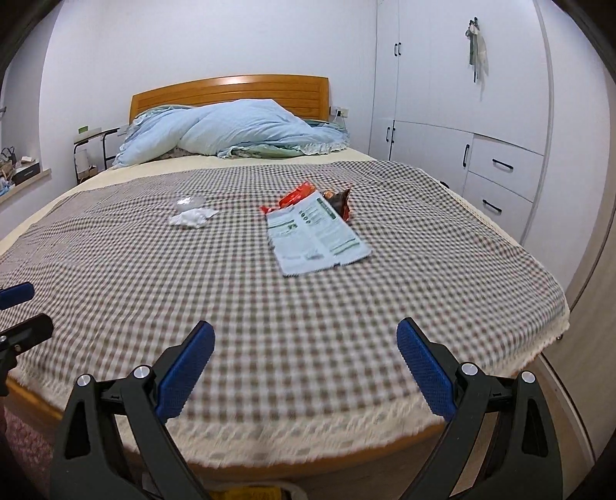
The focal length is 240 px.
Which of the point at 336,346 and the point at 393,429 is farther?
the point at 336,346

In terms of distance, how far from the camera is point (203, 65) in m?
1.395

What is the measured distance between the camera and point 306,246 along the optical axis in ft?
1.114

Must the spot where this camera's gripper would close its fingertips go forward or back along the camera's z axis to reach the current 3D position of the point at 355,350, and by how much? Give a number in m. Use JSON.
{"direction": "forward", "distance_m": 0.062}

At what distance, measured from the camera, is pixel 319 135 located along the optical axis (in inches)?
42.50

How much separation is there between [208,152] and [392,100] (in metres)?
1.436

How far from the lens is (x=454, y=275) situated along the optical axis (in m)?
0.284

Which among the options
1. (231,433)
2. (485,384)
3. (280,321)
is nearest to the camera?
(485,384)

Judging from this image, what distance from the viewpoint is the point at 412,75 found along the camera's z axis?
3.860 ft

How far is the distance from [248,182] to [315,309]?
50.0 centimetres

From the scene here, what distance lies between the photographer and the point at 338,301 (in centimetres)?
24.5

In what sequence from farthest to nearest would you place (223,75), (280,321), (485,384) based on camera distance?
(223,75) → (280,321) → (485,384)

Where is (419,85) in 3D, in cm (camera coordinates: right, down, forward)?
(74.6, -111.9, 114.0)

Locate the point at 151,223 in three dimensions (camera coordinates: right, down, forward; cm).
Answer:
(-29.9, -6.1, 38.5)

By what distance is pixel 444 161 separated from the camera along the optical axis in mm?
1104

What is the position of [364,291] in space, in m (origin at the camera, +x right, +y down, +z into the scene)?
(0.065, 0.041, 0.258)

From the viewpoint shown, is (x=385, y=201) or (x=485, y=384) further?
(x=385, y=201)

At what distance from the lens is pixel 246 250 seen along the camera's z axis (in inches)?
12.89

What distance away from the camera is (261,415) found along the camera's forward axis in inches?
5.50

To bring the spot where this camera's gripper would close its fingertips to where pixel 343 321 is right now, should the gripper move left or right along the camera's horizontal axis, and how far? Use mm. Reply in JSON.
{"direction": "right", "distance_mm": 34}

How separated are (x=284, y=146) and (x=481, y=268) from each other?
971 mm

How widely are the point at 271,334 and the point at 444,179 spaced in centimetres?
132.6

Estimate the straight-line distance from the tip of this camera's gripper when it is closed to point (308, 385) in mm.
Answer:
71

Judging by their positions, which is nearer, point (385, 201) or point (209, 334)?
point (209, 334)

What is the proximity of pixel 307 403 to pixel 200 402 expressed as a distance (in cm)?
8.1

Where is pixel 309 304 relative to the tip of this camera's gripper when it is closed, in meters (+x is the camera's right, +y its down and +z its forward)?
(0.002, 0.014, 0.111)

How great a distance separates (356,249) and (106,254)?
15.88 inches
